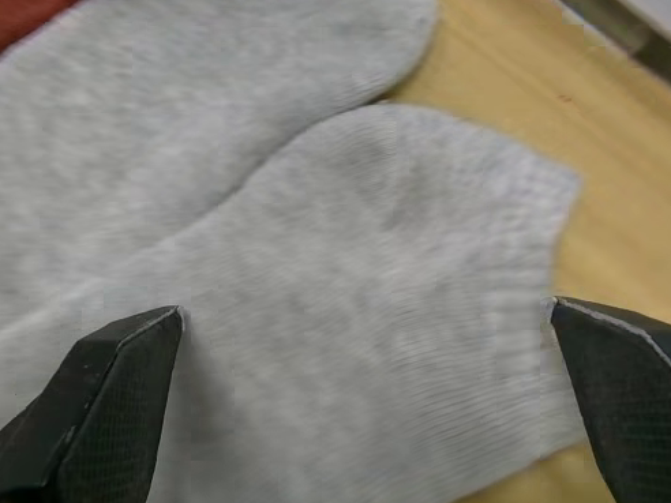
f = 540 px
Question: Is the distance from the camera to the surface at column 93, row 17 smaller than the distance from the camera to the surface at column 604, row 66?
Answer: yes

Question: Give the 3D distance separating the surface at column 487, row 78 and the surface at column 201, row 408. Use centimeters. A rough figure will do.
Answer: around 12 cm

Question: Please report the distance between the lens and the surface at column 487, row 78. Use centimeters. A rough figure will do.
Answer: around 16 cm

Question: Depth-wise, the surface at column 405, row 12 or the surface at column 403, row 410: which comes first?
Answer: the surface at column 403, row 410

Question: Checking: how far is the surface at column 201, row 408 from my camera right now? Use centimeters. A rough figure will do.
Answer: around 10 cm

Question: Say the depth of the surface at column 619, row 342. Use centimeters. A rough figure will do.
Answer: around 8 cm

